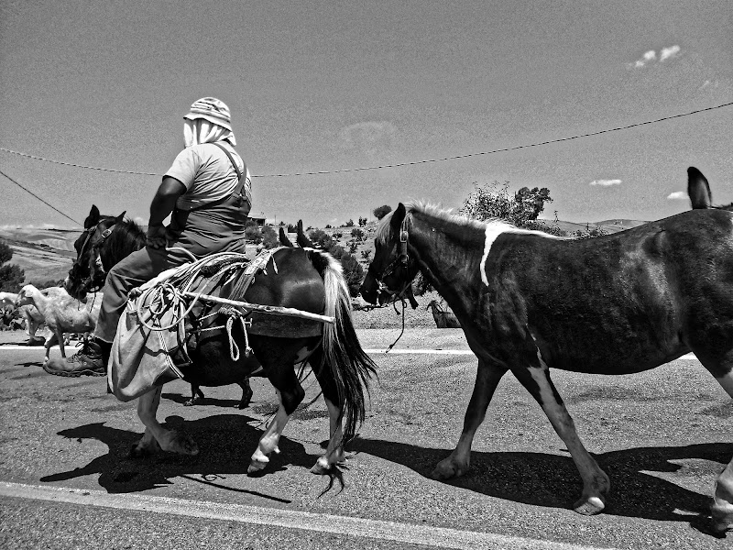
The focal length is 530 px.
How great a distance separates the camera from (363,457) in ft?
14.6

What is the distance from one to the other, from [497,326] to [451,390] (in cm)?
335

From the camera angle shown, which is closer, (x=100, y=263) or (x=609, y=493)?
(x=609, y=493)

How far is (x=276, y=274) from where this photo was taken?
4.14 meters

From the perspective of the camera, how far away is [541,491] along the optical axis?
362 cm

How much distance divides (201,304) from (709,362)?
3434 millimetres

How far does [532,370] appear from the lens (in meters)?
3.45

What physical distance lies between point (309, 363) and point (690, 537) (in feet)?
9.83

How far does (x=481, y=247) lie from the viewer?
12.7 feet

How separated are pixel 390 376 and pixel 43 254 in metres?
54.6

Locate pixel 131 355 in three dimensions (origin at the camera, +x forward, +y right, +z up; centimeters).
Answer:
(397, -177, -60)

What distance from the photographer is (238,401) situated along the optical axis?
6.87 meters

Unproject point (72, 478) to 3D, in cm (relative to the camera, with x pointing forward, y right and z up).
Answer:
(426, -238, -164)

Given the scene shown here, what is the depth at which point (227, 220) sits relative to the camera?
4.48 metres

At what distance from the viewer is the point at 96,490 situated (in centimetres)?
396

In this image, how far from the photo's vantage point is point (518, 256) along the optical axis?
363cm

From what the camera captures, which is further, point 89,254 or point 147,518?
point 89,254

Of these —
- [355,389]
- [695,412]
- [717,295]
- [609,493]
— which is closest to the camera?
[717,295]

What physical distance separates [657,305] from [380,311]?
38.9 feet

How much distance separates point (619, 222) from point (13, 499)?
4214 cm

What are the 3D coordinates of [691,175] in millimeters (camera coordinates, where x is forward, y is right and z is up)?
(3652, 2253, 690)

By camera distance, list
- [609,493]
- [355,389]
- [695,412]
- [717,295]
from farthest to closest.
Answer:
[695,412], [355,389], [609,493], [717,295]

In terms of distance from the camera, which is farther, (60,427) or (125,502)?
(60,427)
